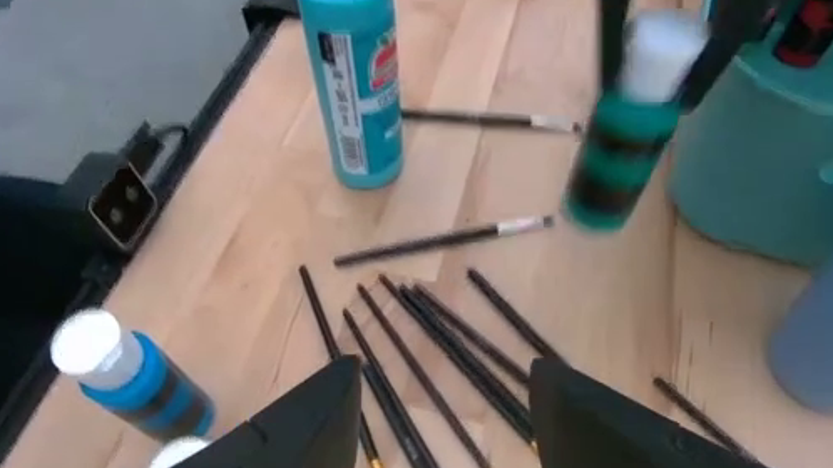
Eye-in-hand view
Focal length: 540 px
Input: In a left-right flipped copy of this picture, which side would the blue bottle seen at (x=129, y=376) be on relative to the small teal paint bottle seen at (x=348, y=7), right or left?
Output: right
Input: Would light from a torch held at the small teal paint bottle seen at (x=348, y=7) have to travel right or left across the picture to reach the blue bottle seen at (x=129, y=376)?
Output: left
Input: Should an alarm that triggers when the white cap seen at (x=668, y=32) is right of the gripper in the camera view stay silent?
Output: no
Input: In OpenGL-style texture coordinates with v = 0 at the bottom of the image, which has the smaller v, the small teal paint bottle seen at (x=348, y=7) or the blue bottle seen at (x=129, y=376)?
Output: the blue bottle
